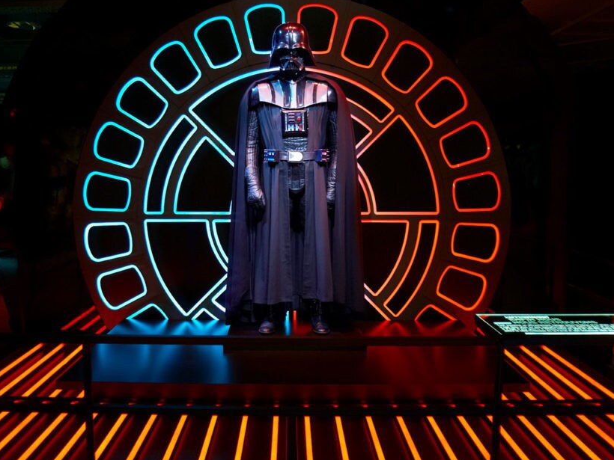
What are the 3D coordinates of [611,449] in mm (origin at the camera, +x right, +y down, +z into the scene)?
(1609, 1161, 2585)

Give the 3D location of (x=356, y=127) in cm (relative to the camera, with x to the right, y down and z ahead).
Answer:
(43, -89, 421)

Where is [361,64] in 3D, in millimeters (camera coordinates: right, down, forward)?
(463, -1417, 4144)

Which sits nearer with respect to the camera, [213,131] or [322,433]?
[322,433]

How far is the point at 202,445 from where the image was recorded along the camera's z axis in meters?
2.51

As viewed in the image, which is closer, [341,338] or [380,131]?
[341,338]

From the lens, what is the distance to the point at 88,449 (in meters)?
1.90

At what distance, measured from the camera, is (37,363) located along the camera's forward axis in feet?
11.8

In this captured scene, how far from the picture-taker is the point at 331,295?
3.30m

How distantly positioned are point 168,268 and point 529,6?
4.65 metres

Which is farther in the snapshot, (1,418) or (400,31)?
(400,31)

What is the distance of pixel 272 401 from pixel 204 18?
3.14 meters

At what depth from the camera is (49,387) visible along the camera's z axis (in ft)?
10.3

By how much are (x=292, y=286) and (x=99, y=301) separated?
1911mm

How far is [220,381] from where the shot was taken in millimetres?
2944

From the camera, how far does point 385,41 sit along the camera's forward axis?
162 inches

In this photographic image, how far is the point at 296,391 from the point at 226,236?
1759 mm

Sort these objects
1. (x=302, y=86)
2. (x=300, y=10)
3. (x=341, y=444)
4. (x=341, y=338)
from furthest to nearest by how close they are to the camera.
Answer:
(x=300, y=10) > (x=302, y=86) > (x=341, y=444) > (x=341, y=338)

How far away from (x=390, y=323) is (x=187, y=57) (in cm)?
285

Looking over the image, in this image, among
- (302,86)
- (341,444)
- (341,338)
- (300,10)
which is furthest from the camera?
(300,10)

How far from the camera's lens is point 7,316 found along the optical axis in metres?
5.76

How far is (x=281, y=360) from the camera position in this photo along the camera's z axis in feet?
10.6

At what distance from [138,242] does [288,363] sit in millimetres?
1864
